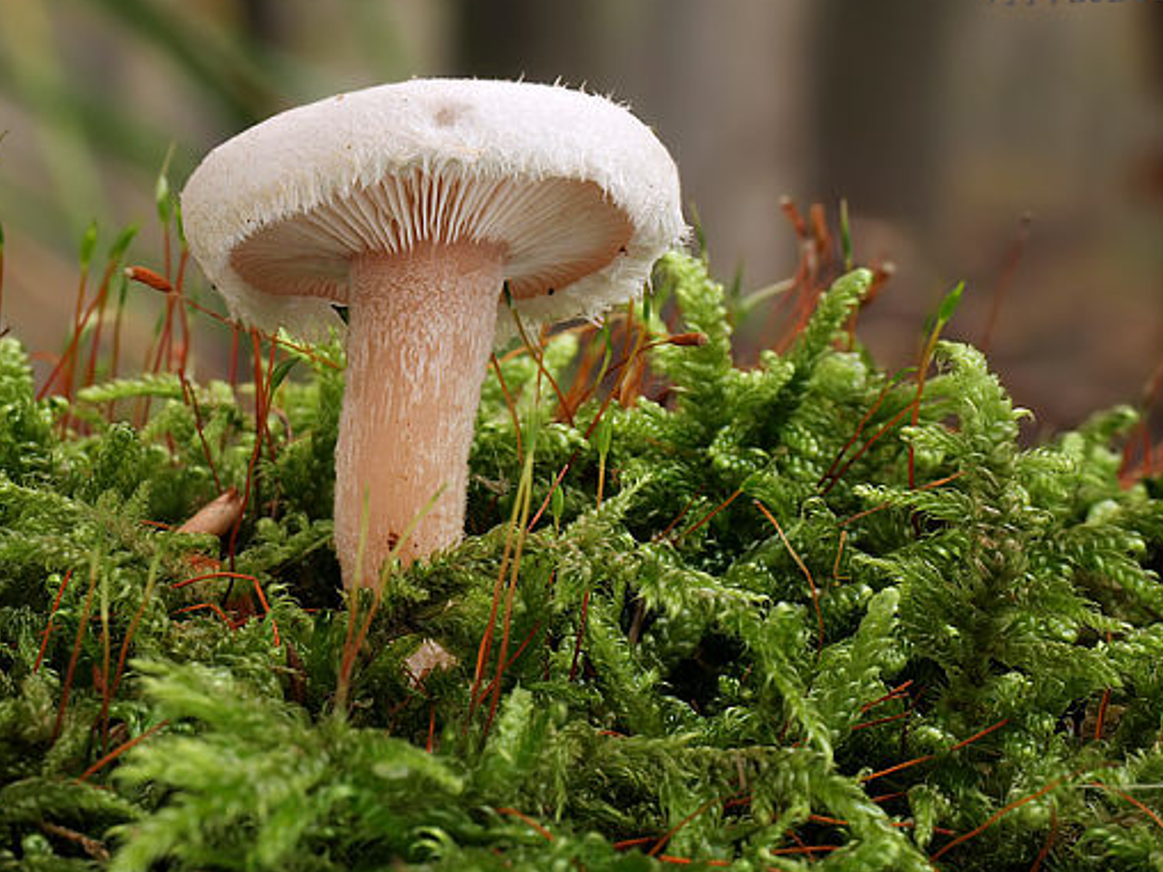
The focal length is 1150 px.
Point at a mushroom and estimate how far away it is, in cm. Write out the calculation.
Position in the image: (429, 264)
Edges: (337, 552), (566, 90)
Size in the image = √((566 - 337)² + (552 - 90)²) = 516 px
Real size ≈ 4.5 cm
Distance = focal length × real size / size in the image = 1150 × 4.5 / 516 = 10.0 cm
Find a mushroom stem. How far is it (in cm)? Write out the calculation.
Position in the image: (410, 399)
Edges: (369, 582), (438, 243)
Size in the image = √((438 - 369)² + (582 - 243)²) = 346 px
Real size ≈ 3.1 cm
Distance = focal length × real size / size in the image = 1150 × 3.1 / 346 = 10.3 cm
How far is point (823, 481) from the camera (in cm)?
11.7
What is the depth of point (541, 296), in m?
0.121
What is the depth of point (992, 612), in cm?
9.3
